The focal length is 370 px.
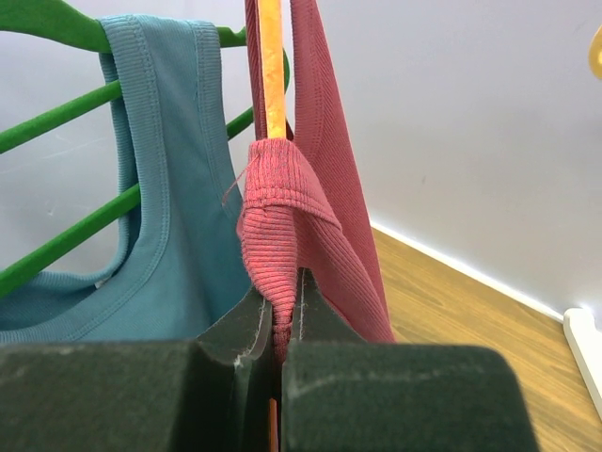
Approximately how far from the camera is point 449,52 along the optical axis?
420mm

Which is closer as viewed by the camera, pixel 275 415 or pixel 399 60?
pixel 275 415

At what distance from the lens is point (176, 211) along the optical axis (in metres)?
0.243

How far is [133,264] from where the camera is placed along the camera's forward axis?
0.240 m

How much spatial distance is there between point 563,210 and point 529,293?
0.152 m

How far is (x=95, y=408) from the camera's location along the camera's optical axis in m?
0.031

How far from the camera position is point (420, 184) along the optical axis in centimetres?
55.7

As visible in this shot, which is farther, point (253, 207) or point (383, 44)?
point (383, 44)

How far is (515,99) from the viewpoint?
40.0 centimetres

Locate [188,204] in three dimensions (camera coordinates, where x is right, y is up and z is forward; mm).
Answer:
(-78, 16, 252)

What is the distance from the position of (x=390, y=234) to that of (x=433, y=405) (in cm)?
63.5

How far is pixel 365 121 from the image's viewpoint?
0.561 meters

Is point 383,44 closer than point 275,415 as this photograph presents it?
No

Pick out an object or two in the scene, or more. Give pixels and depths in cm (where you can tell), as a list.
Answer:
- hanger (271, 66)
- ribbed strap (281, 212): 10.6 cm

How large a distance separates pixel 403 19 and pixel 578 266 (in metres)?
0.371

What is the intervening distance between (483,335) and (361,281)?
17.08 inches

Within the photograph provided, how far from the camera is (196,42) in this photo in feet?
0.688

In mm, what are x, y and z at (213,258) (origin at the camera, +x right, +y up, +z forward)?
(-71, -24, 292)
